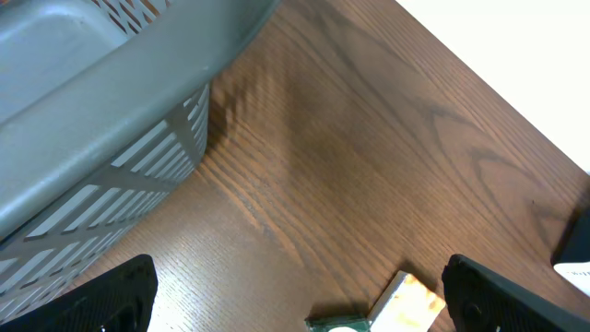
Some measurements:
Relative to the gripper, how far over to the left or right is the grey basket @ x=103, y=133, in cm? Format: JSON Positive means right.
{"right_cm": -5.0}
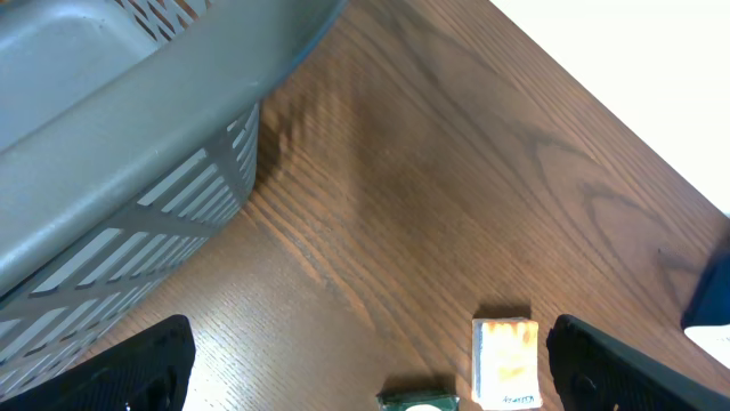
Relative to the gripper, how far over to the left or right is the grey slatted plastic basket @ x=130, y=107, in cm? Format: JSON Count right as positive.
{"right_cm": -5.1}
